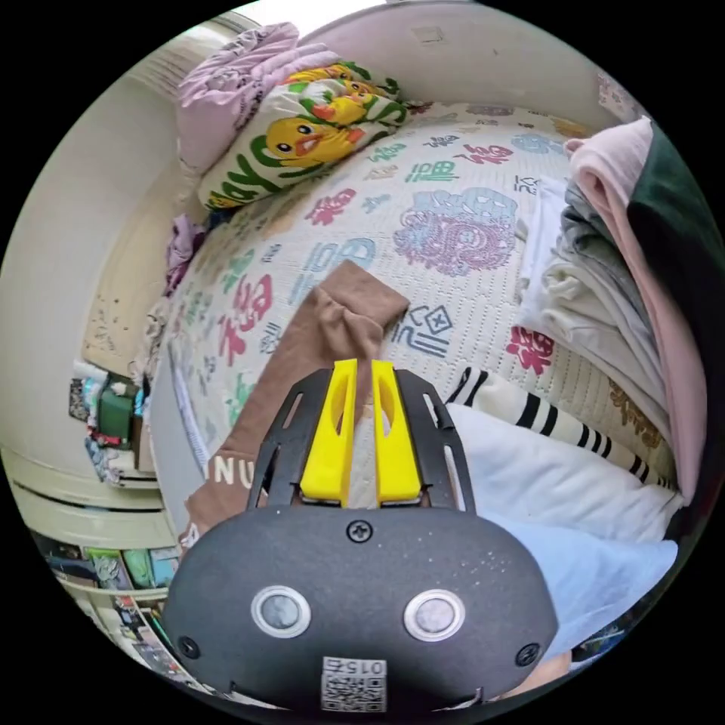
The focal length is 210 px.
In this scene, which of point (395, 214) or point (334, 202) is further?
point (334, 202)

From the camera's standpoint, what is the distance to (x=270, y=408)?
281 mm

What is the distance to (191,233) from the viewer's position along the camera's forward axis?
33.87 inches

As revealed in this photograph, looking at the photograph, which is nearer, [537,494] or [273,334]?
[537,494]

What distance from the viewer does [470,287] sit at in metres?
0.200

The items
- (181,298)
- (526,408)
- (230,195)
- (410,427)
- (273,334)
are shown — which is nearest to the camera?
(410,427)

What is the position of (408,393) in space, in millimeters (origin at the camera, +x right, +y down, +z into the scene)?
(20, 12, 95)

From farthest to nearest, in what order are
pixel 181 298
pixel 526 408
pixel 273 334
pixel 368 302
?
pixel 181 298 → pixel 273 334 → pixel 368 302 → pixel 526 408

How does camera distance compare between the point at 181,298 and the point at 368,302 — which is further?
the point at 181,298

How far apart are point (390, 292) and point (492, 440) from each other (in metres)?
0.184

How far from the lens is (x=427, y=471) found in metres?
0.064

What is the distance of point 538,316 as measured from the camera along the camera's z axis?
0.153 metres

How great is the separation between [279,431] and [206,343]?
556mm

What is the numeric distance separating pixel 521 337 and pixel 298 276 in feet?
1.091

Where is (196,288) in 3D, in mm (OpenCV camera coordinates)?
(-686, -326, 685)

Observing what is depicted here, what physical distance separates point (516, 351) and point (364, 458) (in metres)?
0.179

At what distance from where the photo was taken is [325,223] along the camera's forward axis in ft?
1.145

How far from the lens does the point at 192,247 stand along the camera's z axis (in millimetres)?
888

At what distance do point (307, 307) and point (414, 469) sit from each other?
26.1 cm

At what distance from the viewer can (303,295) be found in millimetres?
314

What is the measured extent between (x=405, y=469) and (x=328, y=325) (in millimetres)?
207

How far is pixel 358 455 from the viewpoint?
0.210 metres

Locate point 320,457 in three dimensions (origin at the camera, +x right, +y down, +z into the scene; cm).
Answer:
(-1.5, 3.1, 6.9)
